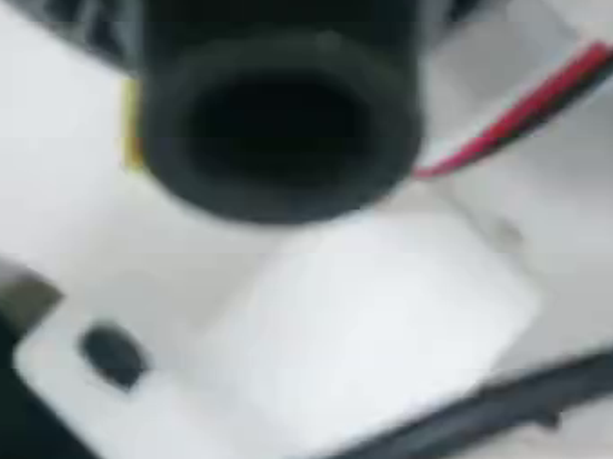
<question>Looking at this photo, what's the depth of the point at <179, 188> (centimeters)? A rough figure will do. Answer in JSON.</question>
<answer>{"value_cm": 9}</answer>
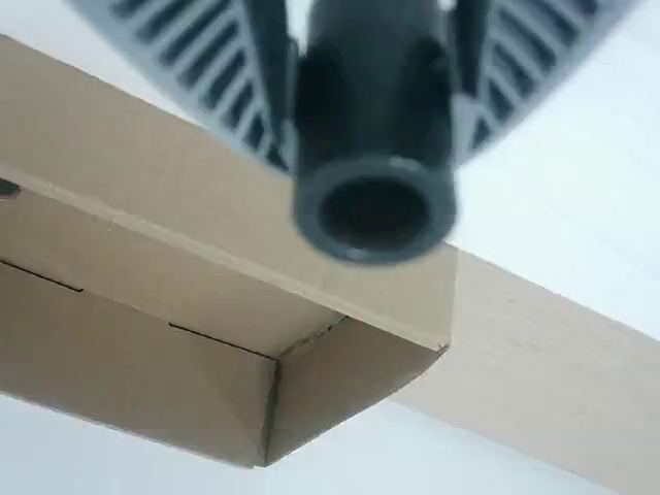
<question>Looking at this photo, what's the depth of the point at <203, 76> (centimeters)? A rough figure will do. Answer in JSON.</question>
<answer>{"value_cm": 10}</answer>
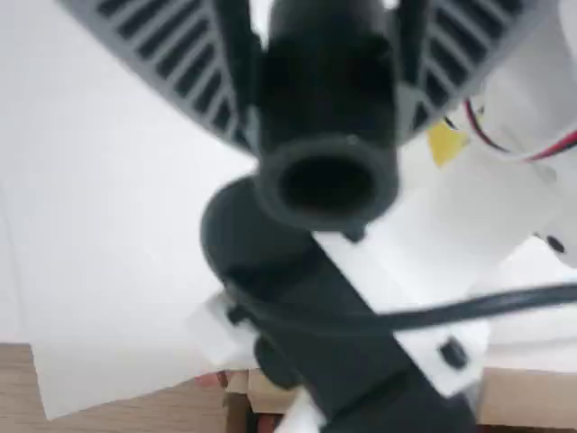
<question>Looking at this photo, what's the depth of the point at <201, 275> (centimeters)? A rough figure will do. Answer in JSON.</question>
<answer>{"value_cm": 31}</answer>
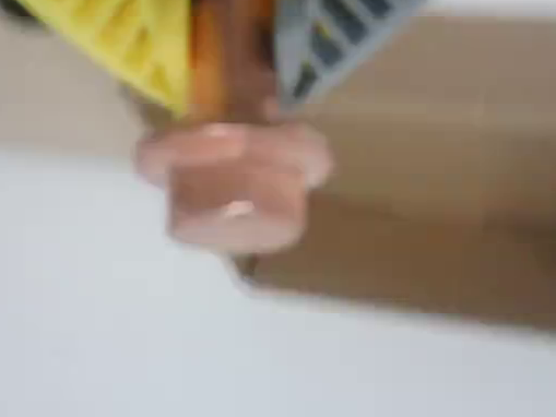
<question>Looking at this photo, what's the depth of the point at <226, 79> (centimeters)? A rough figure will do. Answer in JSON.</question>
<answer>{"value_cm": 13}</answer>
